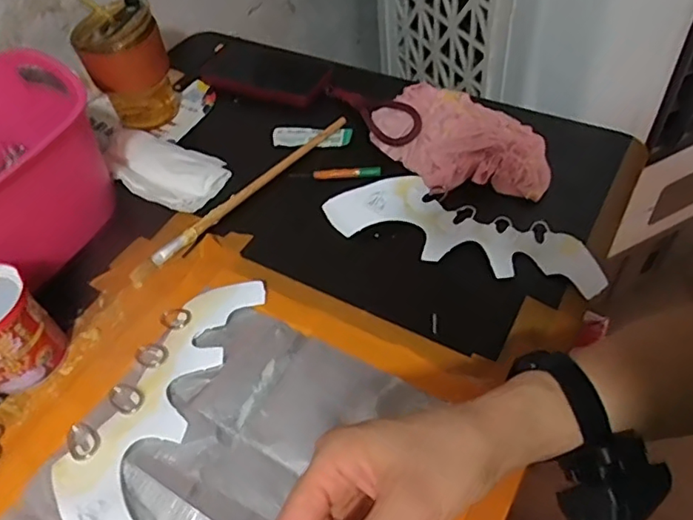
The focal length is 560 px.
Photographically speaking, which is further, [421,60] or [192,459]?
[421,60]

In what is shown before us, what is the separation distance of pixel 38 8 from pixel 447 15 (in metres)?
0.503

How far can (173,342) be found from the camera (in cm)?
44.6

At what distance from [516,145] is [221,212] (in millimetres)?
287

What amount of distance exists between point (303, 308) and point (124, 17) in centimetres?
36.3

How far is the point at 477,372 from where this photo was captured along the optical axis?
41.2 cm

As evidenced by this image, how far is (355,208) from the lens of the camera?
510 mm

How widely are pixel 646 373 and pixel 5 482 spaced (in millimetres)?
432

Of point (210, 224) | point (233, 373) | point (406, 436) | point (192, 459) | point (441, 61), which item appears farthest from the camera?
point (441, 61)

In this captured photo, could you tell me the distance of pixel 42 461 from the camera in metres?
0.394

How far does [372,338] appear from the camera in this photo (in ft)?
1.445

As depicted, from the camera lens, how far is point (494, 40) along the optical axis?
0.712m

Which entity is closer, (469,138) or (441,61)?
(469,138)

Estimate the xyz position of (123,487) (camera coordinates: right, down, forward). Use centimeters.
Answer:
(-14.9, 15.2, 37.3)

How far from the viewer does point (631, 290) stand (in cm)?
116.2

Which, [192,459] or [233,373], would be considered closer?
[192,459]

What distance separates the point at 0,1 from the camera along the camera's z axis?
54.4 centimetres

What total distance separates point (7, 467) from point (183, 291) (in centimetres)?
17.8

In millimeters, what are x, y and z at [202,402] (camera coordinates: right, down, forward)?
(-106, 104, 411)

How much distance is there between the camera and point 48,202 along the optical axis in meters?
0.481

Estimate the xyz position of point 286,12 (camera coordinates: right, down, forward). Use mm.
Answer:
(-91, -376, 848)

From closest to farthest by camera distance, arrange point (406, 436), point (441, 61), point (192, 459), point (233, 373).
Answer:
point (406, 436) < point (192, 459) < point (233, 373) < point (441, 61)

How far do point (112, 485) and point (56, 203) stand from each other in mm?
249
